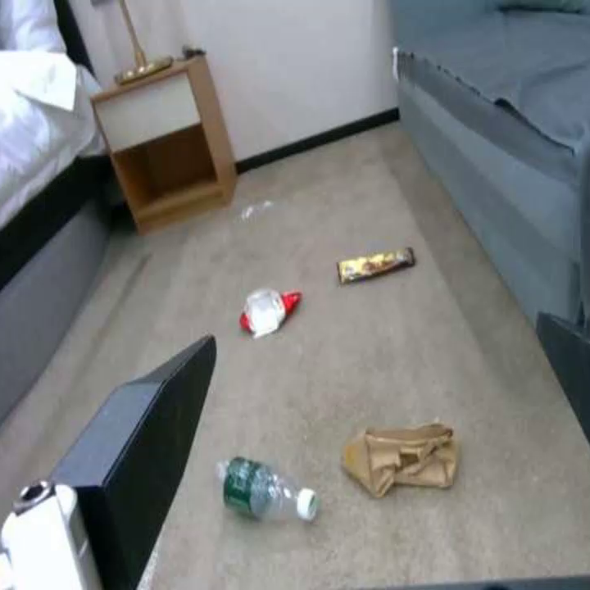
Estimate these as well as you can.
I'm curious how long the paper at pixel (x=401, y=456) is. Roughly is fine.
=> I'd put the paper at pixel (x=401, y=456) at 18 cm.
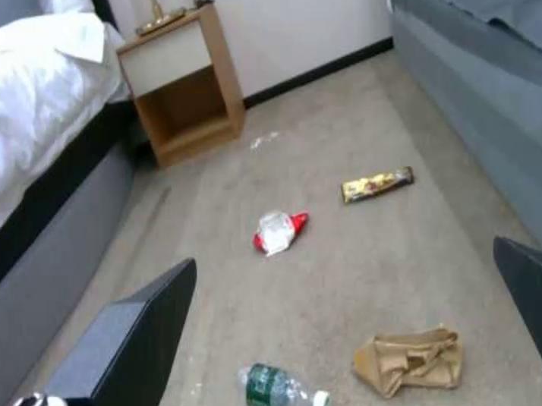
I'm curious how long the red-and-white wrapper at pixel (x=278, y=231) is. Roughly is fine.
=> I'd put the red-and-white wrapper at pixel (x=278, y=231) at 12 cm.
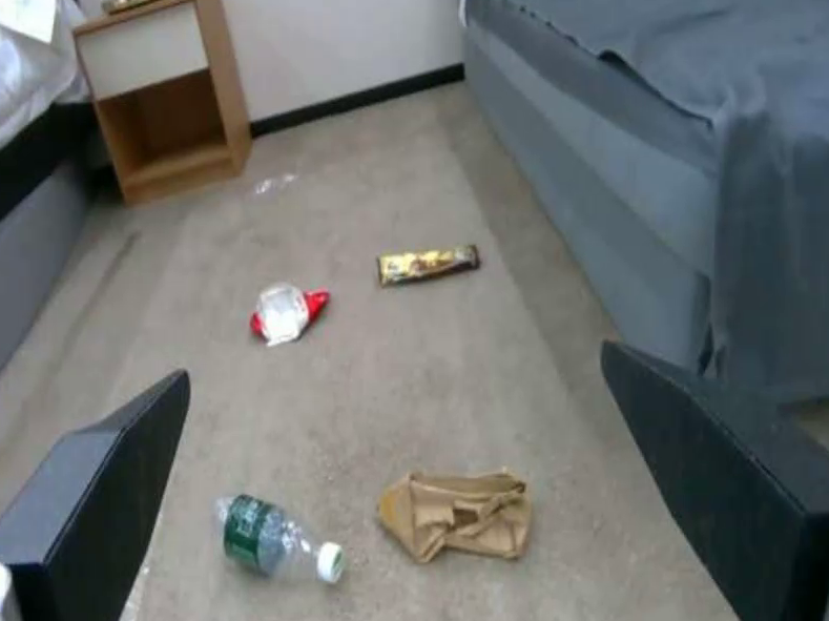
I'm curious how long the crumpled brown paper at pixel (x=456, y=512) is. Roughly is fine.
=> I'd put the crumpled brown paper at pixel (x=456, y=512) at 18 cm.
